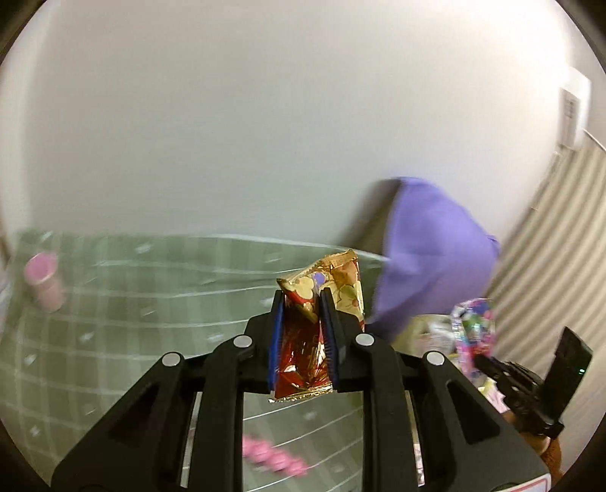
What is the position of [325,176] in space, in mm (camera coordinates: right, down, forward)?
(42, -103, 331)

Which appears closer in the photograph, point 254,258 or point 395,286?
point 254,258

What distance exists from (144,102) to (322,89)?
21.1 centimetres

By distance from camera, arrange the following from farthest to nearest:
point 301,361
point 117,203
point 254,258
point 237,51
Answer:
1. point 254,258
2. point 117,203
3. point 237,51
4. point 301,361

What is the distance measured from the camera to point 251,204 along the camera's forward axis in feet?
1.05

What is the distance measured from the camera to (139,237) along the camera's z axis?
27.6 cm

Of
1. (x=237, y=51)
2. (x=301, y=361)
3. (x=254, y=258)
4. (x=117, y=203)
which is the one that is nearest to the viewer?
(x=301, y=361)

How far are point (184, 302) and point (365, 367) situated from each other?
0.32 m

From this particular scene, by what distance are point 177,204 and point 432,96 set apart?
0.44 m

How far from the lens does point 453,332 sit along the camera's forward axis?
36.1 cm

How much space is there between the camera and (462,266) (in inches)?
18.75

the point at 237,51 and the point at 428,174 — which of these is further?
the point at 428,174

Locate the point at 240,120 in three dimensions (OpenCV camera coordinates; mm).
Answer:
(-65, -145, 235)

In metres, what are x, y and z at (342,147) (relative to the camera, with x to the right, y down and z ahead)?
(0.065, -0.141, 0.307)

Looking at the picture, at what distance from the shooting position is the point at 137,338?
0.24m

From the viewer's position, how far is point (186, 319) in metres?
0.30

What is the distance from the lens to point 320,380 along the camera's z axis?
107 mm

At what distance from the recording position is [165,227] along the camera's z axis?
11.40 inches

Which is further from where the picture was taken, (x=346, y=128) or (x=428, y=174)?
(x=428, y=174)

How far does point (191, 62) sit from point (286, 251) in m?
0.29

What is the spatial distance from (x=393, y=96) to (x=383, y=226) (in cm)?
24.3

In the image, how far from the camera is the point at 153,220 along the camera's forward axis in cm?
27.5

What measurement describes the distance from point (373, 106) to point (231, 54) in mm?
203
